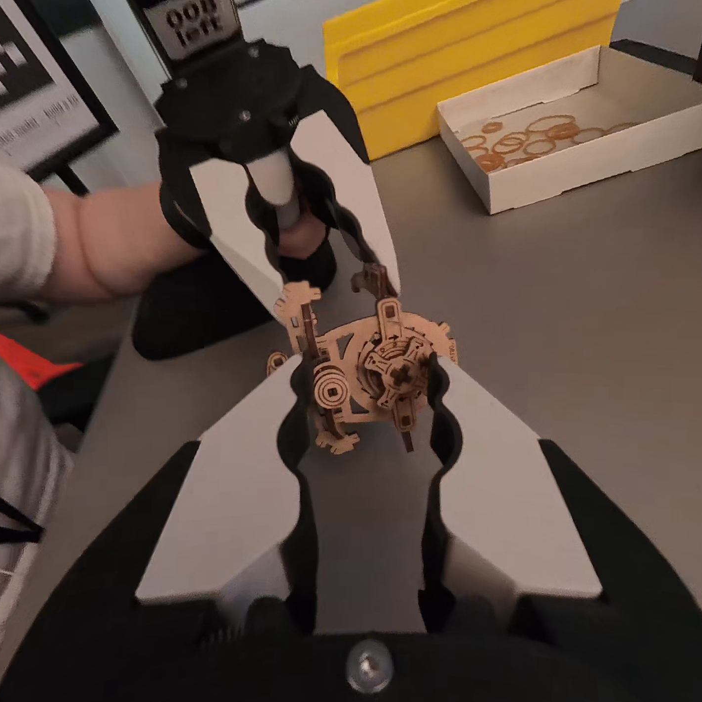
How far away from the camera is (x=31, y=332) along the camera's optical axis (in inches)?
86.48

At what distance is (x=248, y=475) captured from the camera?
0.082 meters

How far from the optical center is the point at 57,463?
0.348 meters

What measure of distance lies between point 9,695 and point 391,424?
0.184m

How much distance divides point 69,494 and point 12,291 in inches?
8.20

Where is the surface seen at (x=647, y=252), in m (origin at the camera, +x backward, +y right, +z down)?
(-0.248, 0.189, -0.061)

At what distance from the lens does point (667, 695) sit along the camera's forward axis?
44 millimetres

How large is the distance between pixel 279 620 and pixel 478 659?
2.8 centimetres

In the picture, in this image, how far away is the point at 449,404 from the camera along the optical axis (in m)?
0.102

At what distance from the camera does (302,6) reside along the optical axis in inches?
89.88

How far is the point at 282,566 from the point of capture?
0.067 meters

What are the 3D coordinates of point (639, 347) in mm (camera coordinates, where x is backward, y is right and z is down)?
(-203, 154, -1)

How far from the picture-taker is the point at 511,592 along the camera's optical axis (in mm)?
58

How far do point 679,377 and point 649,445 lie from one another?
43 millimetres

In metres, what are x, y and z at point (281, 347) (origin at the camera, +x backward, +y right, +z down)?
(-0.300, -0.050, -0.001)

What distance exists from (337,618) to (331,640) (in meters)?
0.135

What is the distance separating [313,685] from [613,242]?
30.5cm

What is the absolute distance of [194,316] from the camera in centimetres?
33.7
